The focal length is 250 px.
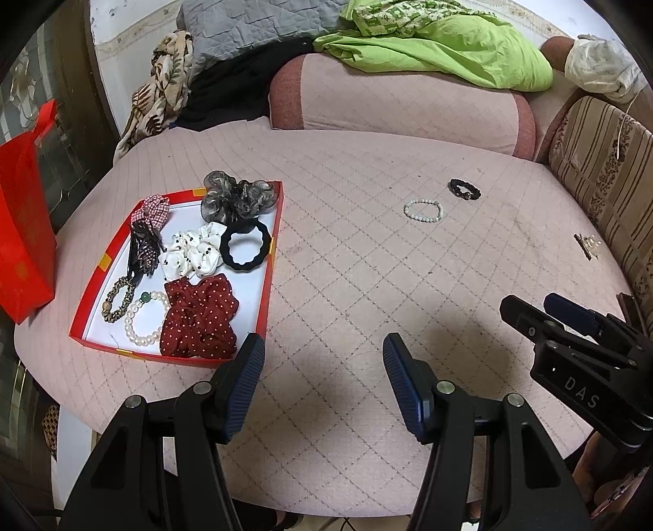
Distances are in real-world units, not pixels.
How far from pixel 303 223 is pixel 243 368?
0.26 meters

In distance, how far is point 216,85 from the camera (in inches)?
21.22

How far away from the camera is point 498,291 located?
252 millimetres

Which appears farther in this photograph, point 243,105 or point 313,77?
point 243,105

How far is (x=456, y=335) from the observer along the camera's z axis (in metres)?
0.22

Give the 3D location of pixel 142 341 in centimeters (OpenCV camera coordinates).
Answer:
(-19.1, 7.1, 20.5)

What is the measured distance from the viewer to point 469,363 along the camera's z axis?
0.20 meters

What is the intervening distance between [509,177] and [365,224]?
40.6cm

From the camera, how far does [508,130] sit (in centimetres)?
48.3

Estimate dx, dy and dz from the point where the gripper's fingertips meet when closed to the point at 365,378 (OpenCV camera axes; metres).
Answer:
(0.035, 0.054, 0.069)

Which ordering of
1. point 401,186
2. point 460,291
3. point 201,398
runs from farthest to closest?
point 401,186
point 460,291
point 201,398

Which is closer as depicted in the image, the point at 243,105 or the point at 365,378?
the point at 365,378

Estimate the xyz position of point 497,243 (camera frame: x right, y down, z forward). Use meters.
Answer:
(0.253, -0.044, 0.304)

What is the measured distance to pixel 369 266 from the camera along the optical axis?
28.1 centimetres

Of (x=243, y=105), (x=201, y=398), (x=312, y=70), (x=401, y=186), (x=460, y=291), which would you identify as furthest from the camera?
(x=243, y=105)

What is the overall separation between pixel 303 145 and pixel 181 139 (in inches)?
15.01

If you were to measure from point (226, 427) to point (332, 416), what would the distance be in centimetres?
13.9

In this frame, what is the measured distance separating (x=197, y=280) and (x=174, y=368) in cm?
9.6

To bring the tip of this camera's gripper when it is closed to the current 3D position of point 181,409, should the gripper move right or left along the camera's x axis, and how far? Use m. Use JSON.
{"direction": "left", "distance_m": 0.047}

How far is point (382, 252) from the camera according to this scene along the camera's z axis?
295 millimetres

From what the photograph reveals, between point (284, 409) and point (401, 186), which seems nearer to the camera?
point (284, 409)

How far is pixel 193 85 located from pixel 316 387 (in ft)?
2.92

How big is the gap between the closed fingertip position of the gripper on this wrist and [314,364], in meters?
0.09

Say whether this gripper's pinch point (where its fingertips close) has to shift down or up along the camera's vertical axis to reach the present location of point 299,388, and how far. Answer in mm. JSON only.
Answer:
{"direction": "down", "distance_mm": 62}

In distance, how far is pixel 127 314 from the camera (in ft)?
0.73

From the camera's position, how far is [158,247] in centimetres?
27.7

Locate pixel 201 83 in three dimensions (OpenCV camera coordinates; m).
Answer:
(-0.385, -0.593, 0.544)
